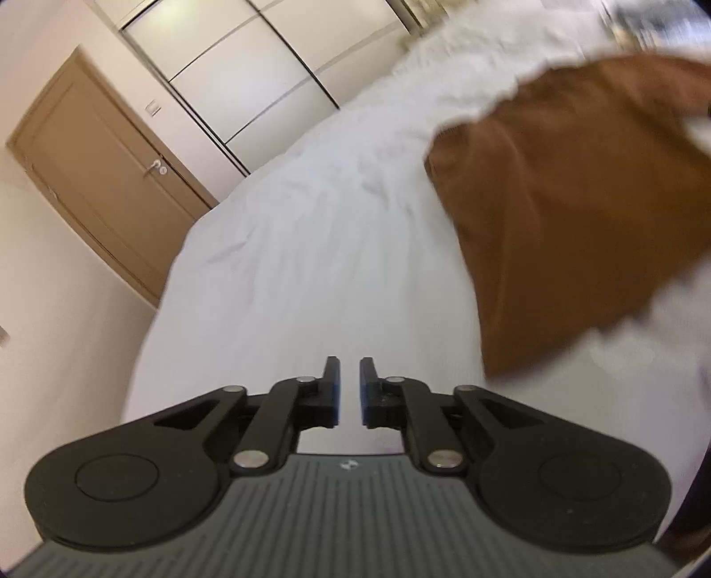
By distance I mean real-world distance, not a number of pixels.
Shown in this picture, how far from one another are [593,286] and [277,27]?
2384 millimetres

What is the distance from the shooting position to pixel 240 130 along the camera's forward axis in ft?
6.369

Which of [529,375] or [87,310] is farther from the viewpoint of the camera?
[87,310]

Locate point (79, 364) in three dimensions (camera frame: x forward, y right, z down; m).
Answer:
(1.167, -1.298, 0.378)

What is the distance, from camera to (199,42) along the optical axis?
1.561 meters

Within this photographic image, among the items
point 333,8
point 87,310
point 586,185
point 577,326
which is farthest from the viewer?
point 333,8

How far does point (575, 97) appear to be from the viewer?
26.9cm

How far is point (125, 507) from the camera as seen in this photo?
4.0 centimetres

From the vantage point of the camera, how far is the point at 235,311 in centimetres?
43.0

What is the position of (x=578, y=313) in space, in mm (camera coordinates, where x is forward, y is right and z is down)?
(143, 120, 14)

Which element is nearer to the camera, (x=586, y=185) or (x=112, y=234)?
(x=586, y=185)

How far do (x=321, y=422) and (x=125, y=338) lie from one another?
2.053 metres

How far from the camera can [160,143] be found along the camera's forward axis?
5.652ft

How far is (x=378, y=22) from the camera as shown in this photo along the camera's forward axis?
1.825 metres

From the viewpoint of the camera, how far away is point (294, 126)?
204.0cm

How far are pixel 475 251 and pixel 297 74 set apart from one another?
2.208 m

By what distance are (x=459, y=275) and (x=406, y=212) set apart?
14.2cm
